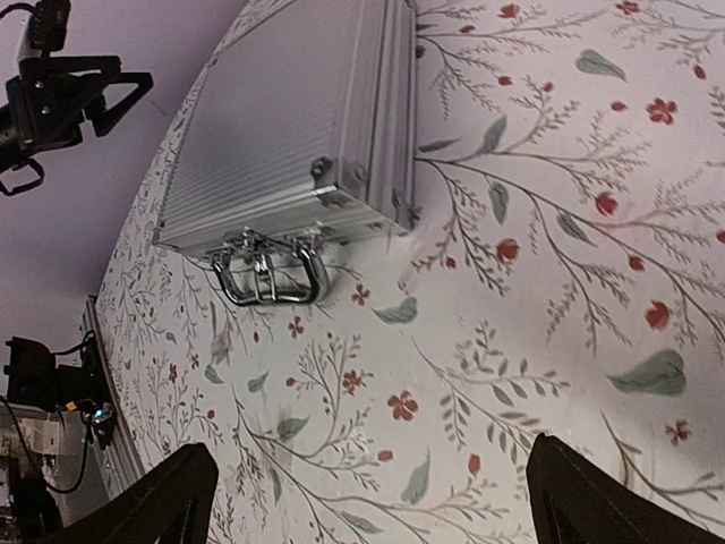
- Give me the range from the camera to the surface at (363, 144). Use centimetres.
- roughly 18.4 cm
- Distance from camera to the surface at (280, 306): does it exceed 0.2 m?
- yep
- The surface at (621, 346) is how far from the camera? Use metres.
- roughly 0.135 m
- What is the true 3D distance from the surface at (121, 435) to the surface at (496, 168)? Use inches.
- roughly 19.9 in
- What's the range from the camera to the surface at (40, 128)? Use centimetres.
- roughly 19.3 cm
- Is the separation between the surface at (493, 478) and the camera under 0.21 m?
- yep
